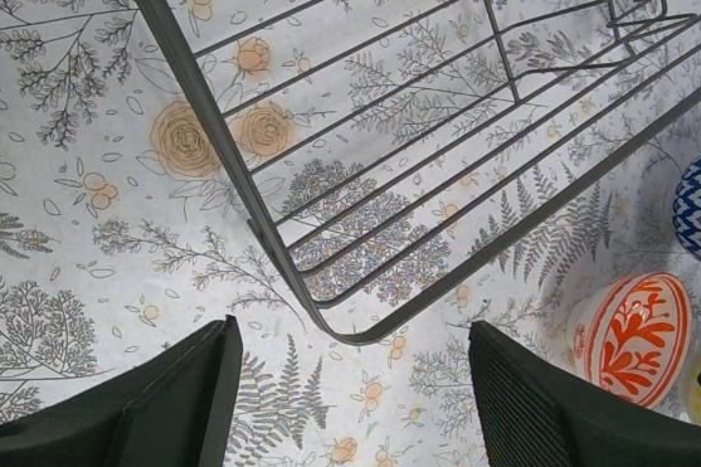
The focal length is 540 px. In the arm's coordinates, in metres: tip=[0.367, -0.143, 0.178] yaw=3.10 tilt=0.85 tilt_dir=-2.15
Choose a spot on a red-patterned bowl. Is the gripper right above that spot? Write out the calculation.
Red-patterned bowl: pixel (628, 324)
Going straight down, the gripper lands at: (196, 246)
Error right in the picture ≈ 0.354 m
Error up in the picture ≈ -0.088 m
Picture right, in the arm's axes = (cos(yaw), sin(yaw)) = (cos(3.10), sin(3.10)) = (-0.999, 0.042)
Picture up, in the arm's axes = (-sin(yaw), cos(yaw)) = (-0.042, -0.999)
Move = error right · picture right + error up · picture up = 0.354 · (-0.999, 0.042) + (-0.088) · (-0.042, -0.999) = (-0.350, 0.103) m
Target = tip + move = (0.367, -0.143) + (-0.350, 0.103) = (0.017, -0.040) m
Distance to move = √((-0.350)² + 0.103²) = 0.365 m
Lined up (within 0.02 m)? 0.365 ≥ 0.02, so no
